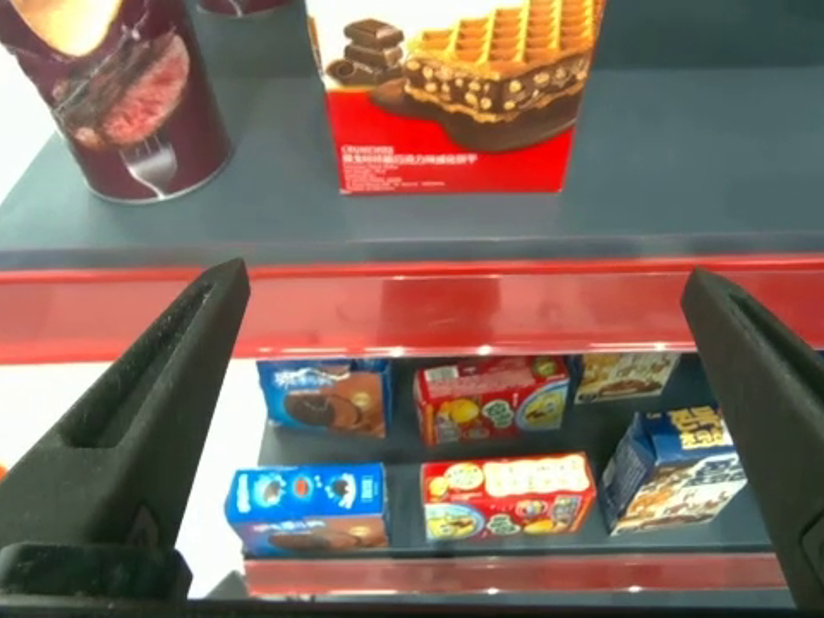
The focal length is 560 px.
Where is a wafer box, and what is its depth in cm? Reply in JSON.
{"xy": [457, 76], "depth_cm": 20.4}
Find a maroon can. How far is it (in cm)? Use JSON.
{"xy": [105, 52], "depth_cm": 20.1}
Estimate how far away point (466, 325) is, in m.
0.231
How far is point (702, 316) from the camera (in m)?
0.118
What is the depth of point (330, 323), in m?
0.231
